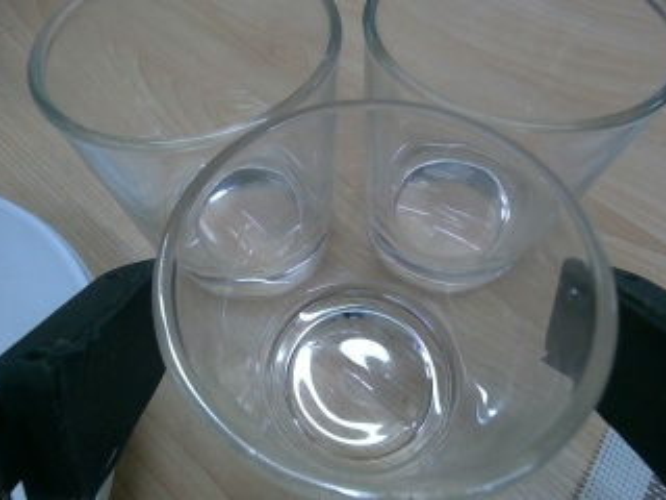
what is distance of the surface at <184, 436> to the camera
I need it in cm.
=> 13.8
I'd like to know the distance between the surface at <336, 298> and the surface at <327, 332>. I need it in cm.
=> 1.3
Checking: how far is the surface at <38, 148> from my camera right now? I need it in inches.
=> 7.9
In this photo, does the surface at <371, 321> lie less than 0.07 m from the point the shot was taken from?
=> No
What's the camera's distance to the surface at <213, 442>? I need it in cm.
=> 13.7
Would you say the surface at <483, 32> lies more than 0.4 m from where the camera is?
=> No
